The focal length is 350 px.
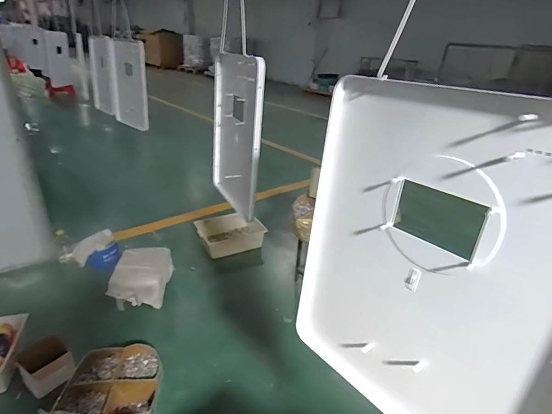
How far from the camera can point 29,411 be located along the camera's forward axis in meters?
1.118

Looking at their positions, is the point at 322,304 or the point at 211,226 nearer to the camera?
the point at 322,304

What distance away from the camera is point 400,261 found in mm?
571

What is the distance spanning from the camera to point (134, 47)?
72.08 inches

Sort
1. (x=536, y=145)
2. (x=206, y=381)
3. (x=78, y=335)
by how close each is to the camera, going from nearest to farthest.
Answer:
(x=536, y=145), (x=206, y=381), (x=78, y=335)

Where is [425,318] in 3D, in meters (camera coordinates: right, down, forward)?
(0.237, 0.177, 0.557)

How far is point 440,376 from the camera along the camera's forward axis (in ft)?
1.758

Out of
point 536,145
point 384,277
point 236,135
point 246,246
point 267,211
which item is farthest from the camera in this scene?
point 267,211

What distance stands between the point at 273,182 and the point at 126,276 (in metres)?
1.216

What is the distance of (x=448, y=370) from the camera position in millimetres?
532

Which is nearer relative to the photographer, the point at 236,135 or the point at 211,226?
the point at 236,135

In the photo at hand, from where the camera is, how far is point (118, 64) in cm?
209.4

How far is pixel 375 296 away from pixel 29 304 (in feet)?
5.240

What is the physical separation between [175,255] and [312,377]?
3.402ft

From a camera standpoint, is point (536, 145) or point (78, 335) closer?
point (536, 145)

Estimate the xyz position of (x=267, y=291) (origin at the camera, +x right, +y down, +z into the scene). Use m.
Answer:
(-0.039, 0.412, 1.706)

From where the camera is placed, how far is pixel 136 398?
1.124 meters

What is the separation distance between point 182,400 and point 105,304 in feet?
1.997

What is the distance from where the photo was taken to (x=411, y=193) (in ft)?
5.035

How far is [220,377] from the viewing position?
1294 millimetres

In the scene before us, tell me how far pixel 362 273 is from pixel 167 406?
97.4cm

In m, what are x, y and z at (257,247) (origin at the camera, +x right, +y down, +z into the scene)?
(-0.108, 0.238, 2.082)

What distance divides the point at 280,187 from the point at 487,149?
209.6 centimetres
